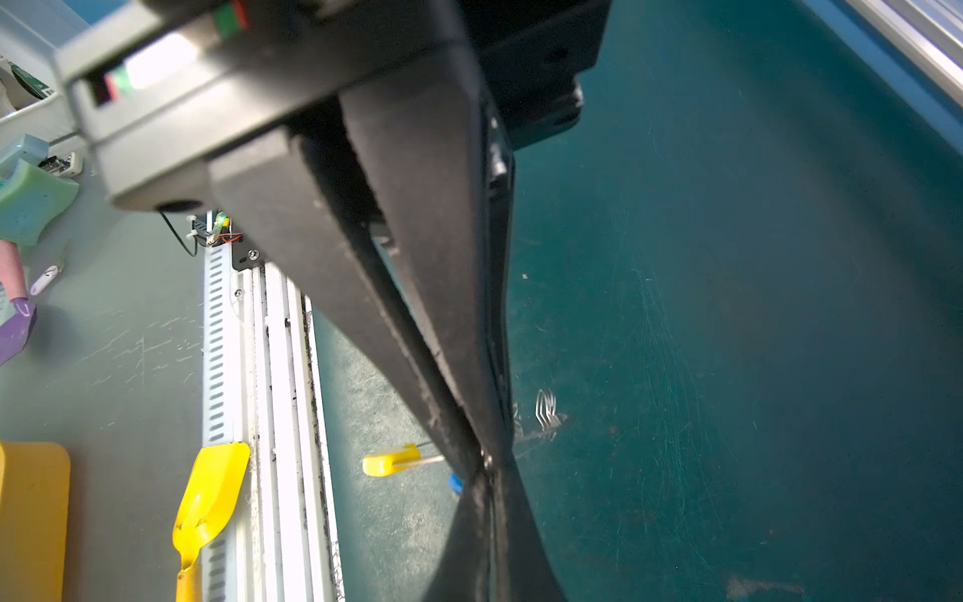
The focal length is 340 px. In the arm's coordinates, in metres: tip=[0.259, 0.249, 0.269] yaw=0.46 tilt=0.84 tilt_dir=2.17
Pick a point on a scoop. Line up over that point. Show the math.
Scoop: at (208, 500)
Spot straight below the gripper: (520, 426)
Gap right in the image ≈ -0.311 m
Gap up in the image ≈ -0.064 m
Image right, in the arm's axes = (cos(yaw), sin(yaw)) = (cos(0.46), sin(0.46)) = (0.896, 0.444)
Image up, in the arm's axes = (-sin(yaw), cos(yaw)) = (-0.444, 0.896)
Move = gap right × image right + gap up × image up = -0.311 × (0.896, 0.444) + (-0.064) × (-0.444, 0.896) = (-0.250, -0.195) m
Target = tip + move = (0.259, 0.249) + (-0.250, -0.195) = (0.009, 0.054) m
Distance to move = √((-0.250)² + (-0.195)²) = 0.317 m
Already lined up (within 0.02 m)? 0.317 ≥ 0.02, so no
